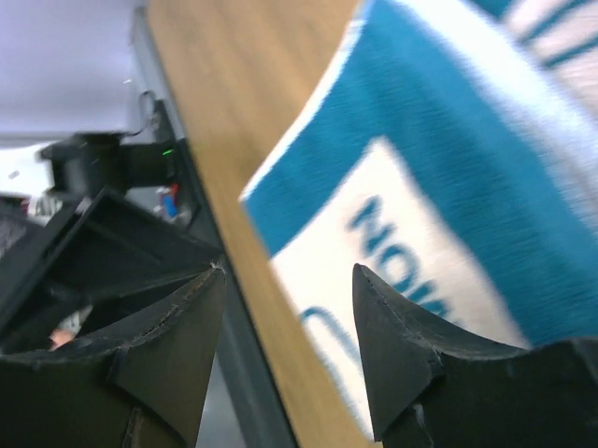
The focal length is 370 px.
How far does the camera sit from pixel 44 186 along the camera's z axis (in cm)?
42.3

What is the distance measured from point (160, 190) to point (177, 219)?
0.09 meters

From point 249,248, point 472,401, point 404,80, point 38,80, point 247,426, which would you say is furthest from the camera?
point 38,80

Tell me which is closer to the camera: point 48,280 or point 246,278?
point 48,280

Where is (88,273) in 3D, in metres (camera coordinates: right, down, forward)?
(-0.118, 0.026, 0.204)

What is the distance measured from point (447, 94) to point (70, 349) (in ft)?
0.53

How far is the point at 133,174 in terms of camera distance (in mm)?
476

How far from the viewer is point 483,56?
0.15m

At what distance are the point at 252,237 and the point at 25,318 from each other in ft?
0.67

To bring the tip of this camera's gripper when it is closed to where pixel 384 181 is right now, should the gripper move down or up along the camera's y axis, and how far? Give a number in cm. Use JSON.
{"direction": "up", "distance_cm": 4.3}

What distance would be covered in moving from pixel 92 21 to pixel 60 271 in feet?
1.88

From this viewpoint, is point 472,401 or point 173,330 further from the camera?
point 173,330

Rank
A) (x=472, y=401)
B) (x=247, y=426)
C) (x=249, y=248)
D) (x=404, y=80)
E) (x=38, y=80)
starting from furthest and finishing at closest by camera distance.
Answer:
1. (x=38, y=80)
2. (x=247, y=426)
3. (x=249, y=248)
4. (x=404, y=80)
5. (x=472, y=401)

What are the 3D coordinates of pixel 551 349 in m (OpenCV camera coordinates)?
(0.025, 0.012, 0.037)

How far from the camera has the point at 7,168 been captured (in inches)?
16.24

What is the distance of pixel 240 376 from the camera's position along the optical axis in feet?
1.44

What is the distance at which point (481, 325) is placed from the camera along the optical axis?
15.8 centimetres

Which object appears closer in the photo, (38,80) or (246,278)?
(246,278)

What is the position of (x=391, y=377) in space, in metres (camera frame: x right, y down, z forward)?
(0.021, 0.036, 0.086)

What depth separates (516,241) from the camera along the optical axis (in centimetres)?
14.3

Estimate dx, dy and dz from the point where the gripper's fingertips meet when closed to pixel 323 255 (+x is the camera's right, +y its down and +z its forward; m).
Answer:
(0.020, -0.001, 0.084)

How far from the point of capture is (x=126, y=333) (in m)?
0.08

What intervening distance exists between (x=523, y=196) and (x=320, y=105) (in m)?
0.13

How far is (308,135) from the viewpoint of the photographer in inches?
9.07

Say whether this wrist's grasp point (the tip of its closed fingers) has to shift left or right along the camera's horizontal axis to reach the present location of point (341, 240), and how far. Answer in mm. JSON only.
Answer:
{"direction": "right", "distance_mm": 29}

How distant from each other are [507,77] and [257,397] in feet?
1.26

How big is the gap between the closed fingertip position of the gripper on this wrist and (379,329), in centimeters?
5.7
